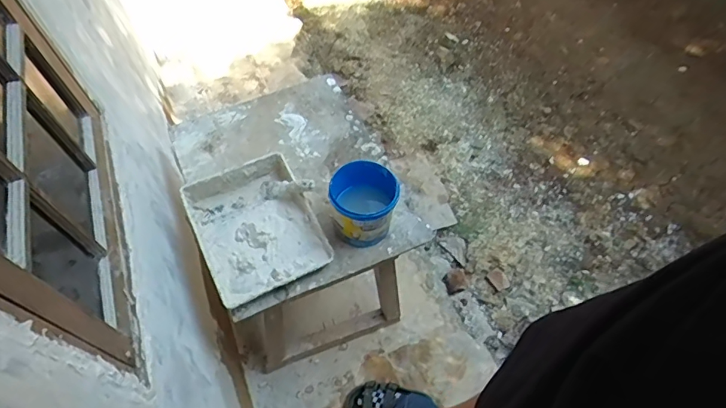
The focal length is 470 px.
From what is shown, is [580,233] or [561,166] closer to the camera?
[580,233]

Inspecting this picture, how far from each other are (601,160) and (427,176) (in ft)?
2.789

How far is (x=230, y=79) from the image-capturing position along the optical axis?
2379 mm

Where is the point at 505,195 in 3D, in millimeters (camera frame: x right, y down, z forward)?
(637, -39, 2110)

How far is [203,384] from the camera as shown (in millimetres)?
1066

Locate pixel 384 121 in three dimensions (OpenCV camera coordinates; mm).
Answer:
(111, -419, 2408)

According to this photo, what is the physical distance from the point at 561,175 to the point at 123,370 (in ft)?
6.541

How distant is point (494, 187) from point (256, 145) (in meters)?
1.161

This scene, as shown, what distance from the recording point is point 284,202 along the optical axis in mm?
1252

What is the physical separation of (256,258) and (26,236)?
1.968 ft

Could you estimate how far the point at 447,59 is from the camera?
267.6cm

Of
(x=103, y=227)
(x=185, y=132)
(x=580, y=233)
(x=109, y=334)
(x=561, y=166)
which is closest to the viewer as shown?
(x=109, y=334)

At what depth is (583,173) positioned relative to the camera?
2.192 m

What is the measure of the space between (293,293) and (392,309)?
50.5 centimetres

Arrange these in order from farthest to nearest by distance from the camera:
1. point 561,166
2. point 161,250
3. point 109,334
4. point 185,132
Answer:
point 561,166 → point 185,132 → point 161,250 → point 109,334

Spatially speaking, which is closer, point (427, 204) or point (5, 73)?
point (5, 73)

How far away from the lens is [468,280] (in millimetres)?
1873

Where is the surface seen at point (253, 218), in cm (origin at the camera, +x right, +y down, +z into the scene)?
(-28.3, 3.8, 122.5)

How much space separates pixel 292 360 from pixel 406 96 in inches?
58.19

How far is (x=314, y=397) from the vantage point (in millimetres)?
1504

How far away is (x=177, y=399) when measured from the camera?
0.874 meters

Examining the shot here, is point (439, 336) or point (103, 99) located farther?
point (439, 336)

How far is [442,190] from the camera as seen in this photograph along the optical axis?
2106mm
